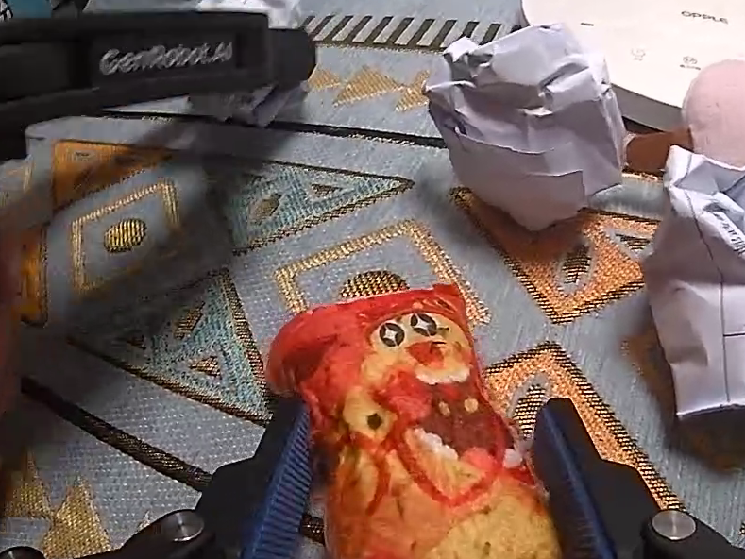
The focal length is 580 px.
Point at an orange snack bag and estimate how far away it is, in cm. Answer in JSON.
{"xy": [442, 547], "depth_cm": 9.3}
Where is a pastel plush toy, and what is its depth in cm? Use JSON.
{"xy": [741, 116], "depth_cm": 13.6}
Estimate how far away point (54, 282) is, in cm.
17.9
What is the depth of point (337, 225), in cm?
17.6
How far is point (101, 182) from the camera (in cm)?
21.0
